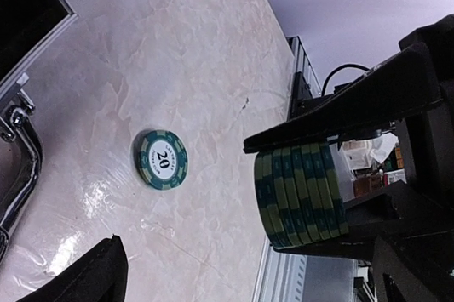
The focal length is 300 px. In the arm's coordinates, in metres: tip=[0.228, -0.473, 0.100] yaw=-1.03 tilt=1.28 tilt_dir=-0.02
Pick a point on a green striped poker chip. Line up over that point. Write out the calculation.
Green striped poker chip: at (163, 162)
Spot straight below the gripper: (96, 247)
Gap right in the picture ≈ 0.039 m
Gap up in the picture ≈ 0.059 m
Picture right, in the arm's axes = (cos(yaw), sin(yaw)) = (cos(-1.03), sin(-1.03)) = (0.515, -0.857)
Picture up, in the arm's axes = (-sin(yaw), cos(yaw)) = (0.857, 0.515)
Move = gap right × picture right + gap up × picture up = 0.039 × (0.515, -0.857) + 0.059 × (0.857, 0.515) = (0.071, -0.003) m
New position = tip + move = (0.228, -0.473) + (0.071, -0.003) = (0.299, -0.476) m
Length of the move = √(0.071² + (-0.003)²) = 0.071 m
Already lined up (within 0.02 m)? 0.071 ≥ 0.02, so no
